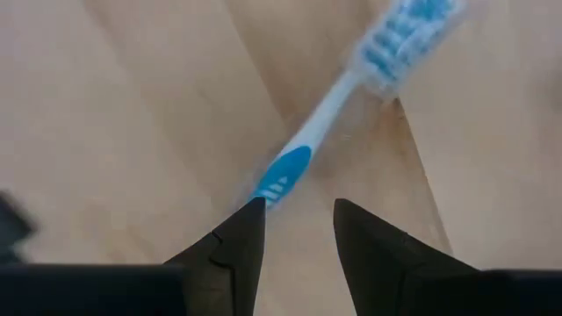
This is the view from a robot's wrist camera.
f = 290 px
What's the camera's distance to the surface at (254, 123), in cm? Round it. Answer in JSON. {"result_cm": 12}
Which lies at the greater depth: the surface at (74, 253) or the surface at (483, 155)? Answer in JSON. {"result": "surface at (74, 253)"}
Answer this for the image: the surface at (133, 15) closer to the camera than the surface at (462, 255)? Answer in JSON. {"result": true}
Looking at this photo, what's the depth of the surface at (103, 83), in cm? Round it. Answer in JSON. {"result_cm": 11}
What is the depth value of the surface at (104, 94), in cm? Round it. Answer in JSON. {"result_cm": 12}
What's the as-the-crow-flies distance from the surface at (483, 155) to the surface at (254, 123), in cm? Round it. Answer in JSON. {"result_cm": 10}
